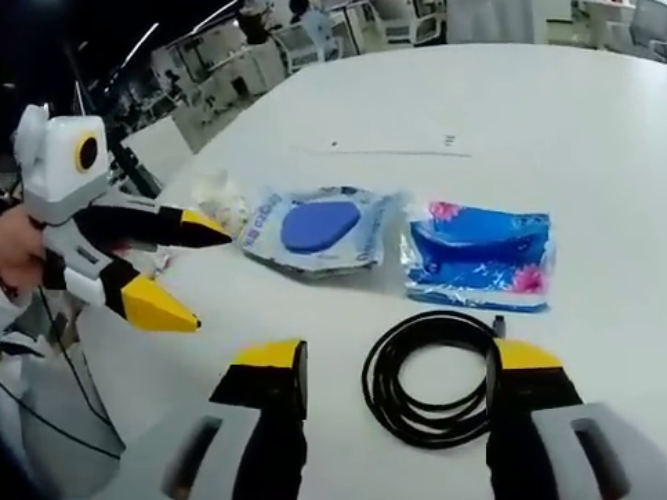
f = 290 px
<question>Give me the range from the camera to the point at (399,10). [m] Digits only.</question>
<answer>1.943</answer>
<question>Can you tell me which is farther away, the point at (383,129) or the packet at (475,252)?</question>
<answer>point at (383,129)</answer>
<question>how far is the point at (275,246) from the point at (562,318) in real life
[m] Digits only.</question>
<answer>0.318</answer>
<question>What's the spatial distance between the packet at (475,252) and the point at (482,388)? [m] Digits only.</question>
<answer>0.120</answer>
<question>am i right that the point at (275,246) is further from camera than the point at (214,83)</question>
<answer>No</answer>
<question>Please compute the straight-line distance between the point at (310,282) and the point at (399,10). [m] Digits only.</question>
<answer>2.791</answer>
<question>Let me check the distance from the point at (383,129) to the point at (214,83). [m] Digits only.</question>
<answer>4.946</answer>
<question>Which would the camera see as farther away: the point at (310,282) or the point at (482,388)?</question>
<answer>point at (310,282)</answer>
